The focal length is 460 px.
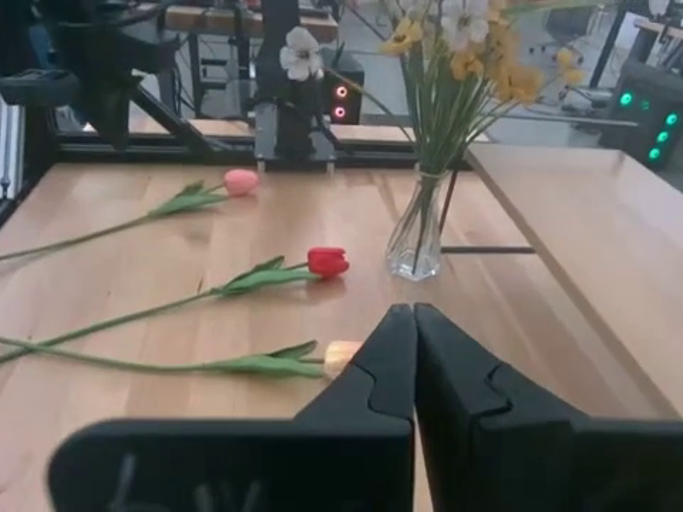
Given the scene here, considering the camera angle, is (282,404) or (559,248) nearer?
(559,248)

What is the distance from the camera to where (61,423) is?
0.351m

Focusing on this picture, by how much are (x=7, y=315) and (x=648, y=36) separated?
3954mm

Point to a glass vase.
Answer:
(417, 243)

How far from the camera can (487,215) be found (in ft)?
2.166

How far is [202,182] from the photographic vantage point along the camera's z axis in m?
0.660

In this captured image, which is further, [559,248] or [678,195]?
[678,195]

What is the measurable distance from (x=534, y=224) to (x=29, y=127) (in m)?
0.637

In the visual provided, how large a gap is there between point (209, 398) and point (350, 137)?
0.566 meters

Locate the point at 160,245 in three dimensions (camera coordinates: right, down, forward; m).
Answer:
(-0.207, -0.012, 0.537)

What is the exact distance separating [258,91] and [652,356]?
60.0 centimetres

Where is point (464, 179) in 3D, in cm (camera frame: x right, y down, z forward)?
(20.3, -12.5, 74.9)

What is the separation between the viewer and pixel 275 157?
27.82 inches

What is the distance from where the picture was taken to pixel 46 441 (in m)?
0.338

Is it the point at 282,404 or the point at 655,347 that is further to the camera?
the point at 282,404

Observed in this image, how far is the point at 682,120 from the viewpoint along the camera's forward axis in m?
2.686

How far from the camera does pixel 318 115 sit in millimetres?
704

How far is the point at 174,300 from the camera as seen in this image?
46.6 centimetres
